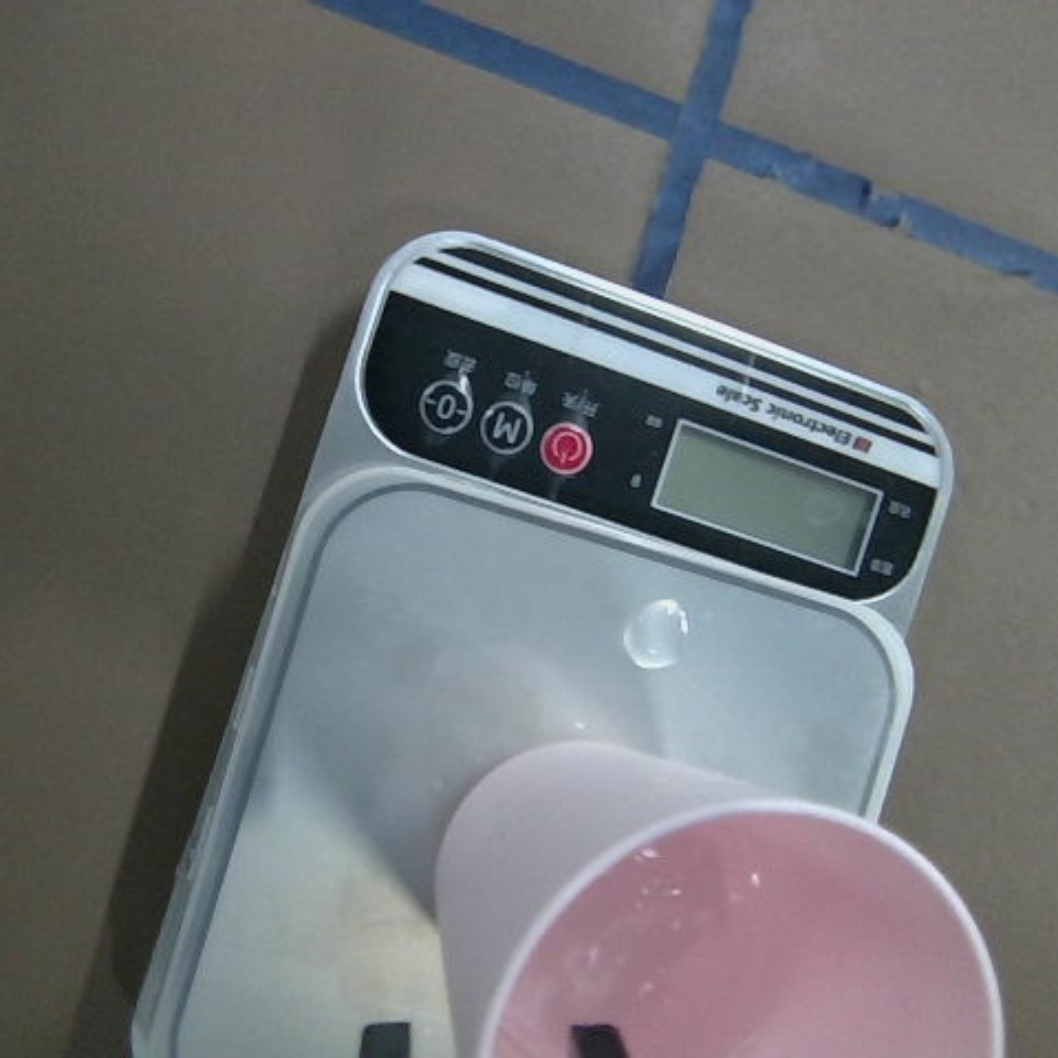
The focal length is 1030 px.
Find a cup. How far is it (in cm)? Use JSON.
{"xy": [829, 904], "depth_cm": 18.1}
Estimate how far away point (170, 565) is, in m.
0.24
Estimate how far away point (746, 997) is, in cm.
19.7
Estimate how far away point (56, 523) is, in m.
0.24
